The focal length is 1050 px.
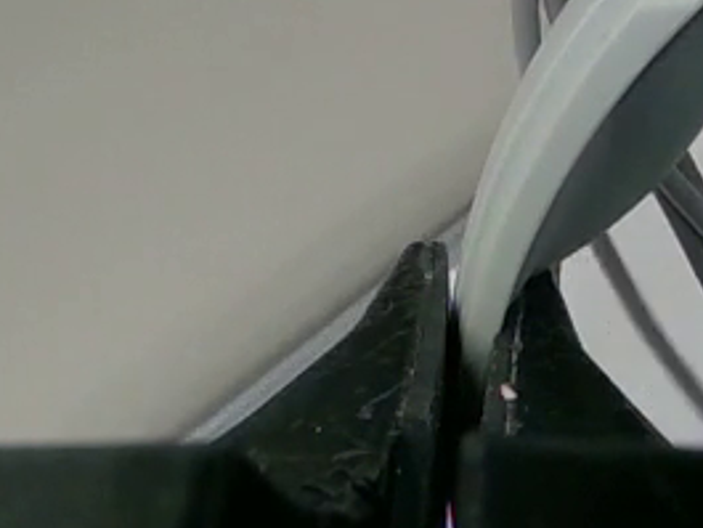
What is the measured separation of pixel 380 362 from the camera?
104 mm

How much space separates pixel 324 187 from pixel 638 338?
0.836ft

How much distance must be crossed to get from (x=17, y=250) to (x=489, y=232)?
57.9 centimetres

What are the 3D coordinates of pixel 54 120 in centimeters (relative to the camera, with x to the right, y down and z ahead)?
(-16.5, -8.2, 61.6)

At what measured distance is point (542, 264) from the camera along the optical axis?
0.389ft

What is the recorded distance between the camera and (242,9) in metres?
0.646

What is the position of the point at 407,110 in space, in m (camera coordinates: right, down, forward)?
(0.043, -0.116, 0.784)

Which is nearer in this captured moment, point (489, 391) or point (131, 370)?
point (489, 391)

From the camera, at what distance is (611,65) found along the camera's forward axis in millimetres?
101

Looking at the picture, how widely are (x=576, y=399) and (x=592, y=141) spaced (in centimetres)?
3.0

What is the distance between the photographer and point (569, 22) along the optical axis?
0.346ft

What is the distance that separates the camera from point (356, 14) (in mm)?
701

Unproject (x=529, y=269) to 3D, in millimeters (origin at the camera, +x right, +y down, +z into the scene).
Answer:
(20, 1, 117)

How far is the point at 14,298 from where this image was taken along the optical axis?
673 mm

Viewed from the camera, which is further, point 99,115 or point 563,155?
point 99,115

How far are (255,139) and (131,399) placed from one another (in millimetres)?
210

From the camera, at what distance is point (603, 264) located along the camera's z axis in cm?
79.1

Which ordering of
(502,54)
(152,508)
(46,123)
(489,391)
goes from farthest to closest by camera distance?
(502,54) → (46,123) → (489,391) → (152,508)

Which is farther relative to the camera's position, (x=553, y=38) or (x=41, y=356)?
(x=41, y=356)

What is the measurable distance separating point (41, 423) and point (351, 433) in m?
0.692

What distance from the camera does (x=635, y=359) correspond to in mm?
740

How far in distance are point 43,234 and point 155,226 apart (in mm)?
73

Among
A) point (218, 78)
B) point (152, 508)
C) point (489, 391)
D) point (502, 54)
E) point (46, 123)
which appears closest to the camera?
point (152, 508)
